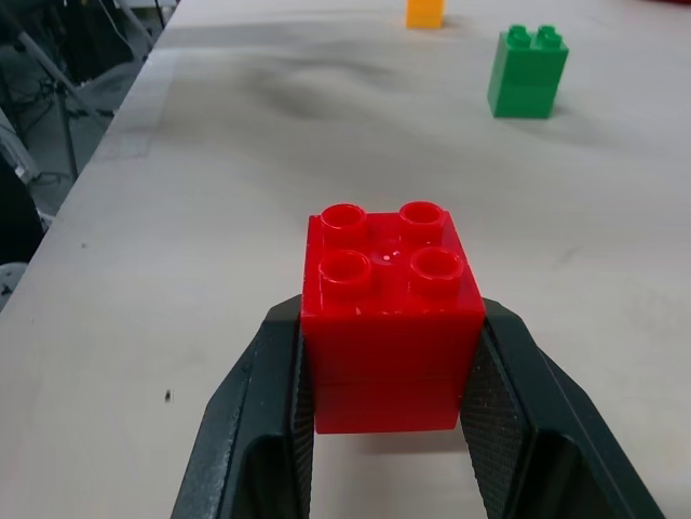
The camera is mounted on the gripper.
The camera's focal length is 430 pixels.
Comparing the spot at (325, 241) with the green cube at pixel (527, 69), the object at greater depth is the green cube at pixel (527, 69).
Between the spot at (65, 214) and the spot at (389, 360), the one more in the foreground is the spot at (389, 360).
Going straight from the spot at (121, 480) to the green cube at pixel (527, 69) covers 9.5in.
